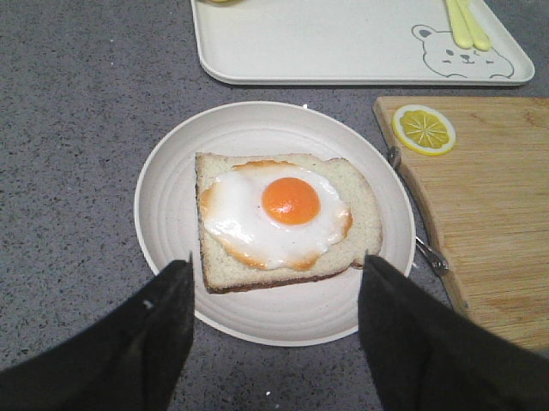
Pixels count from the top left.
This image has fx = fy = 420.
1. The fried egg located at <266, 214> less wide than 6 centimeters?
Nope
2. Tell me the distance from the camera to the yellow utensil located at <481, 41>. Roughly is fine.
Approx. 50 centimeters
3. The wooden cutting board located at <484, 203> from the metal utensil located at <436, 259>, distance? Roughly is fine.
Approx. 7 centimeters
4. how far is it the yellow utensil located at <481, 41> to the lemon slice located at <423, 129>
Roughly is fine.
Approx. 21 centimeters
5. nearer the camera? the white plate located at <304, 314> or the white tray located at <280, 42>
The white plate
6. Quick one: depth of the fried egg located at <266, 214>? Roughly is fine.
Approx. 29 centimeters
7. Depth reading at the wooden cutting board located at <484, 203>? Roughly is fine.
Approx. 35 centimeters
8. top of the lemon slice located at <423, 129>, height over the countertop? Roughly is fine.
Approx. 2 centimeters
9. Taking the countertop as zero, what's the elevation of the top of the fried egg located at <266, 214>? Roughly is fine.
Approx. 3 centimeters
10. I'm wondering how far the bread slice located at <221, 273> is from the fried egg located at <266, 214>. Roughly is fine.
Approx. 5 centimeters
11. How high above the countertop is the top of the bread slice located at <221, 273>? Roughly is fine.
Approx. 2 centimeters
